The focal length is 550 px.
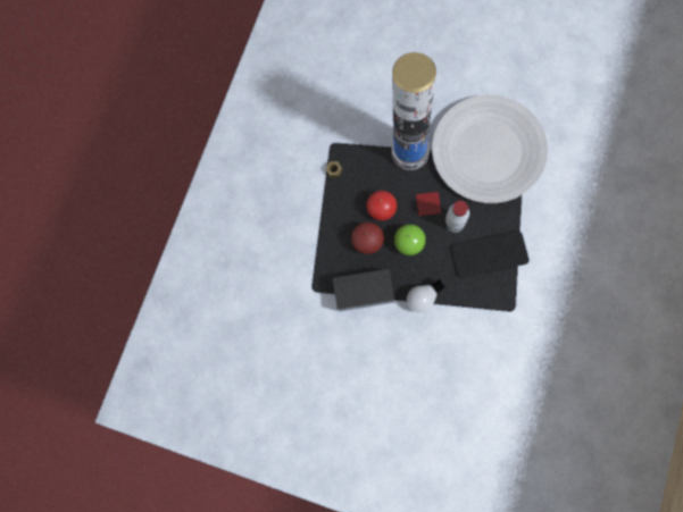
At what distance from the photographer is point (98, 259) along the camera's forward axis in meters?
2.268

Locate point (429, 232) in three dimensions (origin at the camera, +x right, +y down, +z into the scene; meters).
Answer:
(0.196, -0.053, 1.216)

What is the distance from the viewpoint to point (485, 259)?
46.55 inches

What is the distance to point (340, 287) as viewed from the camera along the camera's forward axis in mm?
1163

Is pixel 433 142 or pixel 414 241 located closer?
pixel 414 241

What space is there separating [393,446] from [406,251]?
1.342ft

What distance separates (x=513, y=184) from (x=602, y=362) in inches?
16.80

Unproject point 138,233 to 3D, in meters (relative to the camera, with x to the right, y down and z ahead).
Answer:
(-0.821, -0.092, 2.272)

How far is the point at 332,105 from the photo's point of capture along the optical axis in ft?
4.261

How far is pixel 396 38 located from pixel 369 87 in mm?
144

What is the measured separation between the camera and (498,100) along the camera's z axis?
4.054 ft

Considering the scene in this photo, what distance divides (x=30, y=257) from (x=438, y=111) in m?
1.841

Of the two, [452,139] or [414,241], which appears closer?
[414,241]

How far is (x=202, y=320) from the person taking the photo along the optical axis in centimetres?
123.2

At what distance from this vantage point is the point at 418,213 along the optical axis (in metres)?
1.225

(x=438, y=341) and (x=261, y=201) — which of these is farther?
(x=261, y=201)

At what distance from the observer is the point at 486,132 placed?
1242mm

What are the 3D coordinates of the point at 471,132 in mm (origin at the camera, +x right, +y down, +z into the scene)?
(299, -285, 1246)

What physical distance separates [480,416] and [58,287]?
5.993 feet

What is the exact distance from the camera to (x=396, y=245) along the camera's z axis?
118.5 cm

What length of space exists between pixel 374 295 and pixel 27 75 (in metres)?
2.130
